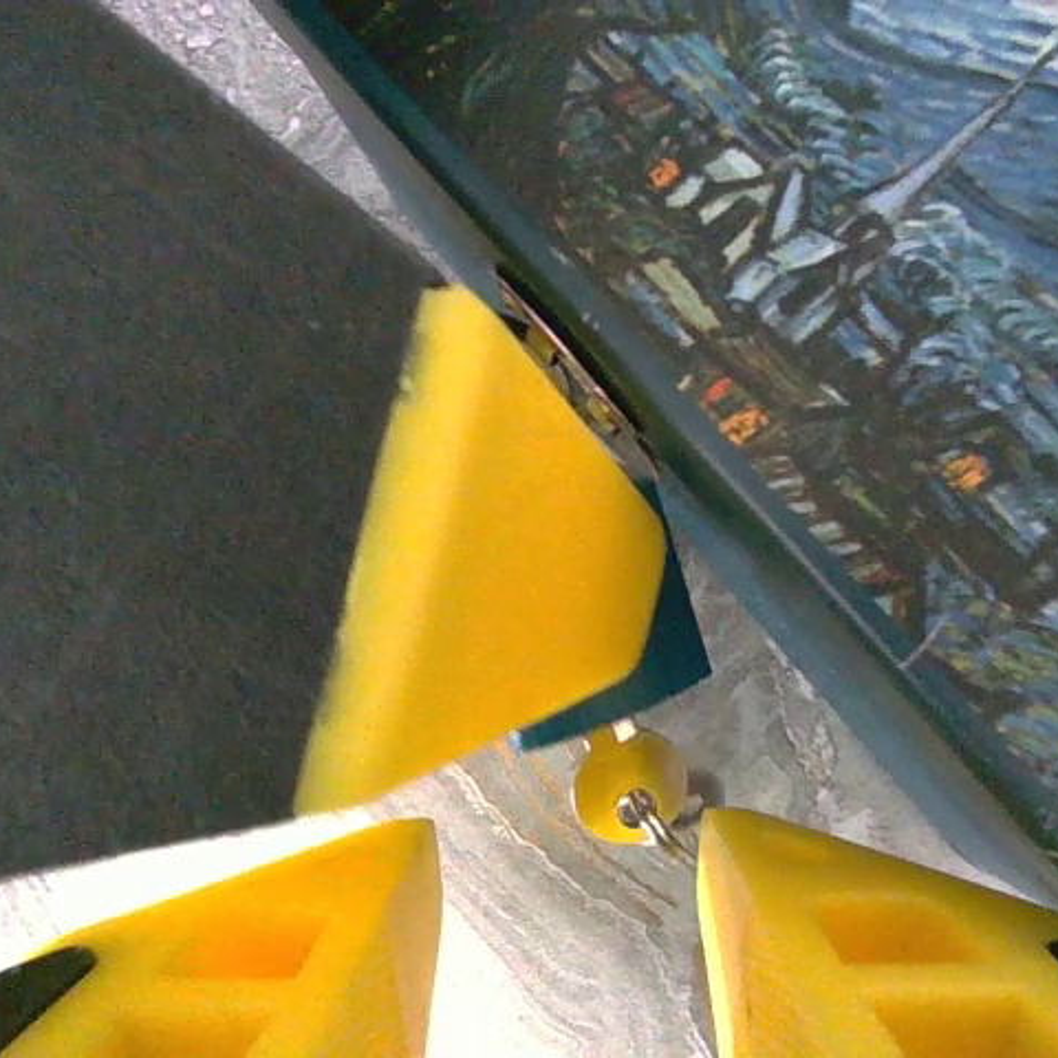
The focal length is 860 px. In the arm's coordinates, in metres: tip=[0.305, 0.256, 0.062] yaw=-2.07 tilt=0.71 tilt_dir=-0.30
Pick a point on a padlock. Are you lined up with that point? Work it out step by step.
Padlock: pixel (664, 657)
Going straight down, the gripper lands at: (610, 827)
Gap right in the picture ≈ 0.012 m
Gap up in the picture ≈ 0.020 m
Picture right, in the arm's axes = (cos(yaw), sin(yaw)) = (cos(-2.07), sin(-2.07)) = (-0.479, -0.878)
Picture up, in the arm's axes = (-sin(yaw), cos(yaw)) = (0.878, -0.479)
Move = gap right × picture right + gap up × picture up = 0.012 × (-0.479, -0.878) + 0.020 × (0.878, -0.479) = (0.012, -0.020) m
Target = tip + move = (0.305, 0.256) + (0.012, -0.020) = (0.317, 0.236) m
Length of the move = √(0.012² + (-0.020)²) = 0.023 m
Lined up (within 0.02 m)? 0.023 ≥ 0.02, so no
